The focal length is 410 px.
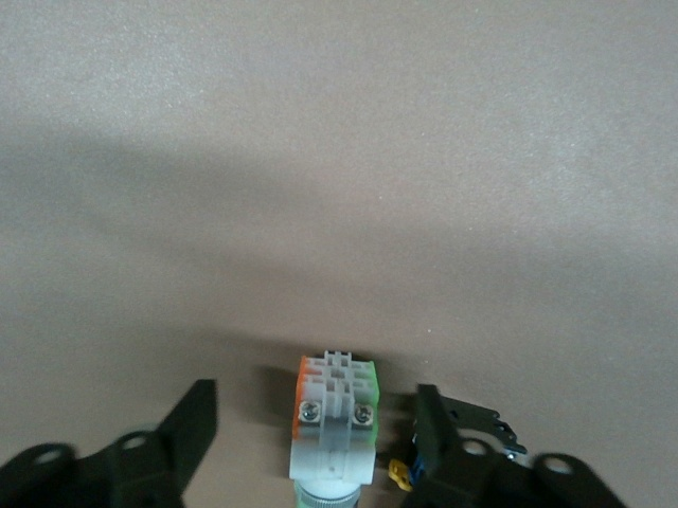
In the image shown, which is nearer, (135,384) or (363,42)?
(363,42)

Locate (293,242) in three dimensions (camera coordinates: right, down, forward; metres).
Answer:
(-0.019, -0.006, 0.160)

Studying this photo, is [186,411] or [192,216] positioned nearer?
[186,411]

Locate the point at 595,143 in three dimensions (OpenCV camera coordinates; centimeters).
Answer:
(9.6, -4.3, 15.3)

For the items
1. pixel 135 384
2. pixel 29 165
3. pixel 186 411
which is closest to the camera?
pixel 186 411

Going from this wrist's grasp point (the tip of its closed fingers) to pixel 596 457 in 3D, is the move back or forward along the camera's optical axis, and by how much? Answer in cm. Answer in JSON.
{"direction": "forward", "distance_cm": 1.9}

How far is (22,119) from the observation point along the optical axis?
148 millimetres

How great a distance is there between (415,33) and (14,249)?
0.172 m

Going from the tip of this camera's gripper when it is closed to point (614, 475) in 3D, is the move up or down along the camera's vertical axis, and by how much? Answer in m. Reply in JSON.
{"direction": "down", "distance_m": 0.037}

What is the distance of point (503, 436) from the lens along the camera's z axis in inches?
6.21

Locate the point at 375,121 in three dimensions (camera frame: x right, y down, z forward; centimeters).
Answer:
(1.2, -5.0, 15.0)

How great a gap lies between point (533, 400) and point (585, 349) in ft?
0.101

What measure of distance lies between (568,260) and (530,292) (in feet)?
0.064

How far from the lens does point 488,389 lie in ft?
0.574

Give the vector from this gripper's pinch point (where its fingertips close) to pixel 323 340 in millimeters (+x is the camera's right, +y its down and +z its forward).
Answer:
(3, -29, 5)

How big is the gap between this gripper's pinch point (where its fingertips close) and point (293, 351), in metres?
0.026

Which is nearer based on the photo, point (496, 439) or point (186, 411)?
point (186, 411)

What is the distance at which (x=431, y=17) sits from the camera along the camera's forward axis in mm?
143

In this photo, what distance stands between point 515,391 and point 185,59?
0.185 meters

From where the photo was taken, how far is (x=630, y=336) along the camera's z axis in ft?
0.561

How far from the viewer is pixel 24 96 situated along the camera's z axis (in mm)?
147

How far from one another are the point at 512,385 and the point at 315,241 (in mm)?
104

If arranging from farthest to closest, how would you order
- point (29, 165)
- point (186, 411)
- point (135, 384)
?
point (135, 384), point (29, 165), point (186, 411)

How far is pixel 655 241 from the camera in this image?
16.2cm

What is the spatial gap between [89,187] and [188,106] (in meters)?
0.049

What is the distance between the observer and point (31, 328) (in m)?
0.166

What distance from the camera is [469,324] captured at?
0.552 ft
